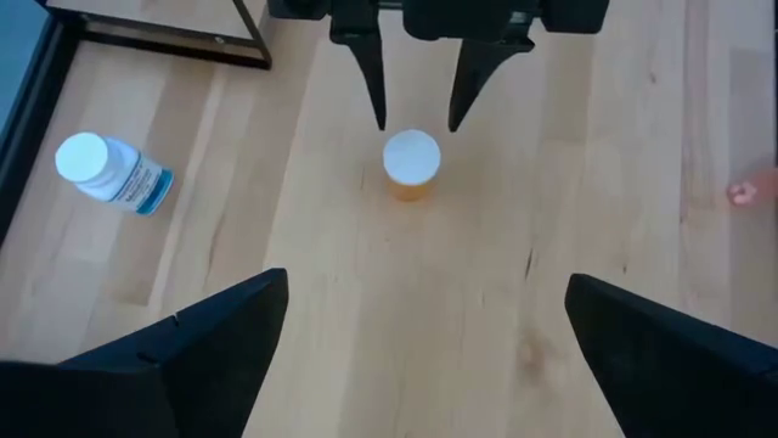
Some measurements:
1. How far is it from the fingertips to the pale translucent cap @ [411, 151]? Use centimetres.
21.6 centimetres
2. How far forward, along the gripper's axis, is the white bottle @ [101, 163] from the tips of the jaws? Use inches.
7.5 inches
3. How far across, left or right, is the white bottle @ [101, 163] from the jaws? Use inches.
9.0 inches to the left
